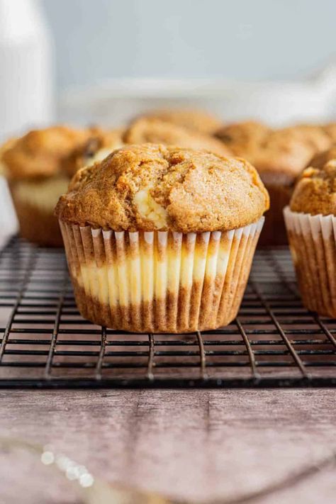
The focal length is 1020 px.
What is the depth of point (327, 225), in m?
0.365
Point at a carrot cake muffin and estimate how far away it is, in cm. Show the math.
Position in the image: (161, 237)
Edges: (70, 269), (268, 201)
Apparent span = sqrt((268 - 70)^2 + (269 - 201)^2) = 209 px
Real span: about 7.2 cm
Depth = focal length * real span / apparent span = 1020 * 7.2 / 209 = 35.1 cm
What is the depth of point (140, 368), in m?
0.352
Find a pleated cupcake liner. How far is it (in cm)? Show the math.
Position in the image: (159, 276)
Edges: (71, 276), (247, 276)
Apparent span = 247 - 71 = 176 px
Real span: about 6.1 cm
Depth = focal length * real span / apparent span = 1020 * 6.1 / 176 = 35.4 cm
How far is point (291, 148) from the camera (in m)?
0.470
